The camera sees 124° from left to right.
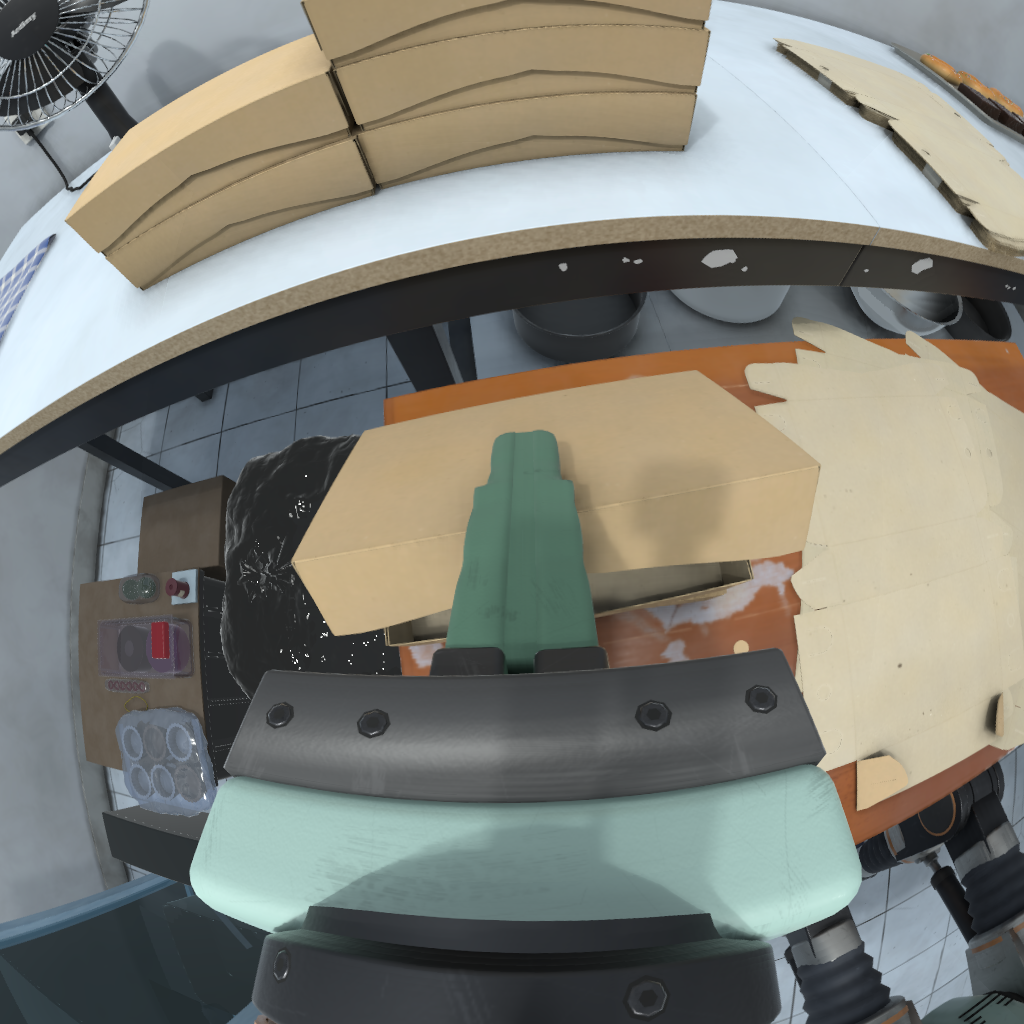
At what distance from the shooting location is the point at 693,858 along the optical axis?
0.122 feet

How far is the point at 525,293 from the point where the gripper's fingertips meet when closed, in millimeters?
137

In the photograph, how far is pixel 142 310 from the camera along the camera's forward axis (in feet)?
0.76

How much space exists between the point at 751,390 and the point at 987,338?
2.764 feet

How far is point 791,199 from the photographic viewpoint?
7.80 inches

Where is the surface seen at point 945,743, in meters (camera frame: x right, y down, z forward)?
(0.345, 0.184, 0.229)

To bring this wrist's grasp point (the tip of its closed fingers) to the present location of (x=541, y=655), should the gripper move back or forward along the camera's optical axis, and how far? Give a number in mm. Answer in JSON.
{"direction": "back", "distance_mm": 90}

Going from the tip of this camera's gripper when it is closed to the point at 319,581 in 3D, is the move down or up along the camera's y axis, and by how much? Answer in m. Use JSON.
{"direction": "down", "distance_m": 0.046}

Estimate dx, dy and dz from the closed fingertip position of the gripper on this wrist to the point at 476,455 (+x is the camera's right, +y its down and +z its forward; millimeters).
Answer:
(-20, -2, 28)

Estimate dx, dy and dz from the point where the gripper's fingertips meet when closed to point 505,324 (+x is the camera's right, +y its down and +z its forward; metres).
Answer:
(-0.015, -0.278, 0.546)

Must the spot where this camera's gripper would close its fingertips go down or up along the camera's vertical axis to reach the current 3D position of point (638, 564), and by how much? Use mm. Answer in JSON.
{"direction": "down", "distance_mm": 39}

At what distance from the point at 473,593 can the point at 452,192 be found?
0.23 meters

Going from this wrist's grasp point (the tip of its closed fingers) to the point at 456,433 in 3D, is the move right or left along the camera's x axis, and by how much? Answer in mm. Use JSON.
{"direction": "left", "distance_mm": 31}

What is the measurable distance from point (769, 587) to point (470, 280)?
10.77 inches

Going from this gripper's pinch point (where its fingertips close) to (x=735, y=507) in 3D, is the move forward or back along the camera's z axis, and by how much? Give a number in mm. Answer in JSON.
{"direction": "back", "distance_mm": 19}

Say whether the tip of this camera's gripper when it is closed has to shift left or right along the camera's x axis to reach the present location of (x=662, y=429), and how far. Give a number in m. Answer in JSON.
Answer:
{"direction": "right", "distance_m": 0.056}

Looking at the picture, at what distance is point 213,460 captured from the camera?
42.68 inches

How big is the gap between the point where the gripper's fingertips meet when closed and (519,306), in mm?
141

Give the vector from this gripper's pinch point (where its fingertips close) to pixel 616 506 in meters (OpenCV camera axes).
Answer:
(0.028, 0.019, -0.022)

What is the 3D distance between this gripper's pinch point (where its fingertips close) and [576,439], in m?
0.03
